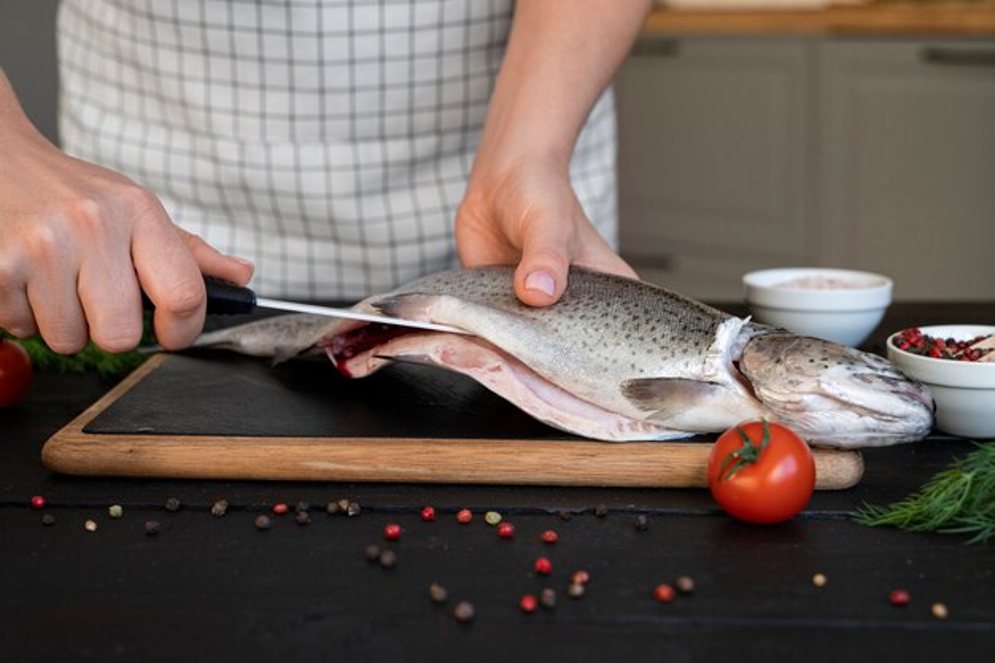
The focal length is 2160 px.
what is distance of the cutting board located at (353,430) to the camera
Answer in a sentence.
From the viewpoint of this photo, the cutting board located at (353,430) is 1.100 metres away.
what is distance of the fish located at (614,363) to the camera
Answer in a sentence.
From the viewpoint of this photo, the fish located at (614,363) is 1.093 metres away.
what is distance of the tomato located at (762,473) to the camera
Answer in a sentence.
From the viewpoint of this photo, the tomato located at (762,473) is 0.976 metres away.
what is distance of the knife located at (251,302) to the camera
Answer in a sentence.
From the viewpoint of this photo, the knife located at (251,302) is 1.120 metres away.
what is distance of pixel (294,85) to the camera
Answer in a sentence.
From the viewpoint of this photo, pixel (294,85) is 1.432 metres away.
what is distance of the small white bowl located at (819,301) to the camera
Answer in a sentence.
From the viewpoint of this photo, the small white bowl located at (819,301) is 1.251 metres away.
